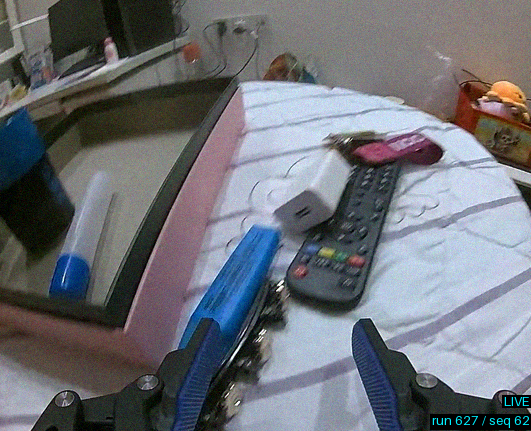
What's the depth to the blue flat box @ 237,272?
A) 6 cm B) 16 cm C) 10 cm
B
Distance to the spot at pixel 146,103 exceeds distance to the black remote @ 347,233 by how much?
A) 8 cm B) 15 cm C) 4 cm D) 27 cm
B
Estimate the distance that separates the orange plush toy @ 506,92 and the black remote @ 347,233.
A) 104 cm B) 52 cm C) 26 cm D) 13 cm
A
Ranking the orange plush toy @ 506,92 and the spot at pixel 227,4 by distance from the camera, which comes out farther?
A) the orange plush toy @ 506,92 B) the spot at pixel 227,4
B
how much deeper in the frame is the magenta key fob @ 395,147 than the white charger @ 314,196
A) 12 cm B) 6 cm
B
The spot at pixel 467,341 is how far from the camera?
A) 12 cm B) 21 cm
A
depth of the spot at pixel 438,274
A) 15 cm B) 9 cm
A
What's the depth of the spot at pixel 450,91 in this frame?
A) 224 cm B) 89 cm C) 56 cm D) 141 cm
B
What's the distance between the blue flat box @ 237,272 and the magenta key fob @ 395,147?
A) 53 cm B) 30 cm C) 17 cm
C
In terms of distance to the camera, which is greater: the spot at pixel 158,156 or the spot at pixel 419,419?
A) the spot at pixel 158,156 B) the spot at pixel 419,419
A
